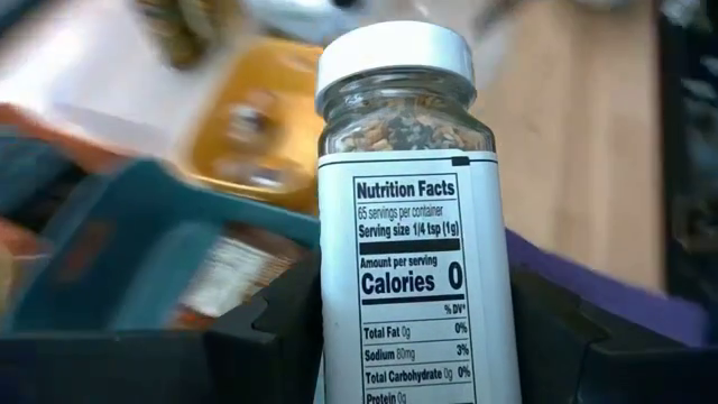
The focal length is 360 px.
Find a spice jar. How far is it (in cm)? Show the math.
Position in the image: (420, 347)
Edges: (319, 218), (500, 210)
Span in pixels = √((500 - 319)² + (218 - 210)²) = 181 px
Physical span ≈ 4.1 cm
Distance from the camera = focal length · physical span / span in pixels = 360 · 4.1 / 181 = 8.2 cm
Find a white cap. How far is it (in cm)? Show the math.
Position in the image: (397, 44)
Edges: (317, 74), (468, 46)
Span in pixels = √((468 - 317)² + (74 - 46)²) = 154 px
Physical span ≈ 3.9 cm
Distance from the camera = focal length · physical span / span in pixels = 360 · 3.9 / 154 = 9.1 cm
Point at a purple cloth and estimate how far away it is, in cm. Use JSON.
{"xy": [671, 315], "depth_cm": 26.6}
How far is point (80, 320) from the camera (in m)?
0.255
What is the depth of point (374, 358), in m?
0.074
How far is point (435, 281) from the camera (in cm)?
7.7
